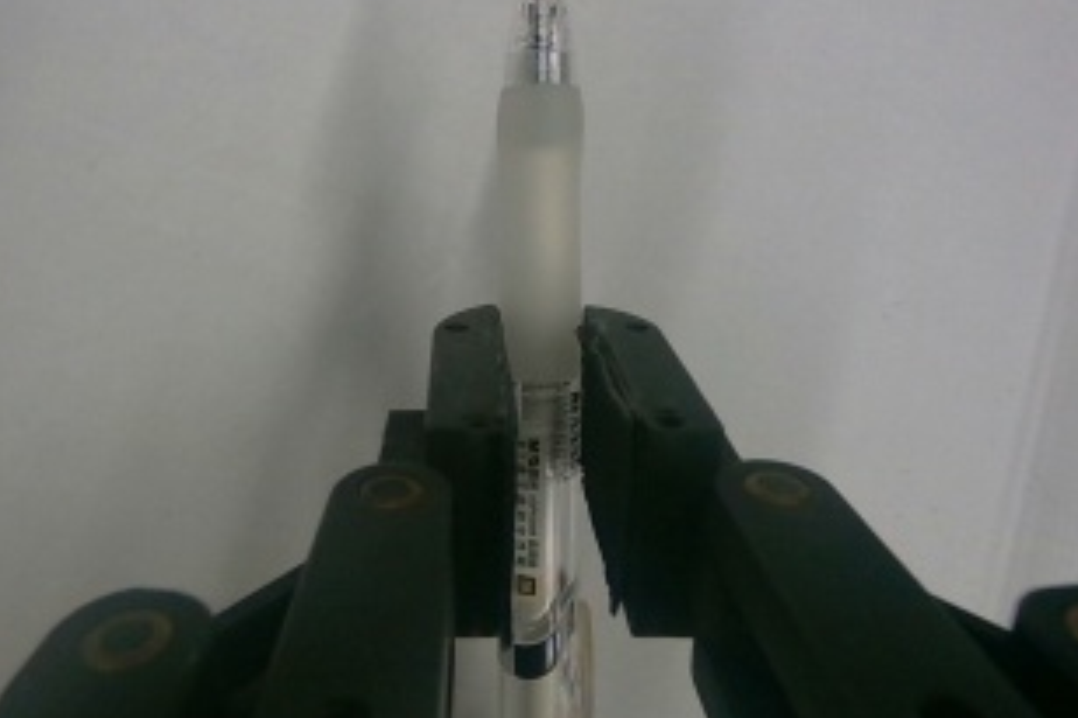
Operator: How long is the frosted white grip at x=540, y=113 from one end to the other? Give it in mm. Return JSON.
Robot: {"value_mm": 32}
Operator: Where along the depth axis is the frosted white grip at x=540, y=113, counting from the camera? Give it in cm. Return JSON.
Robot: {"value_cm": 8.3}
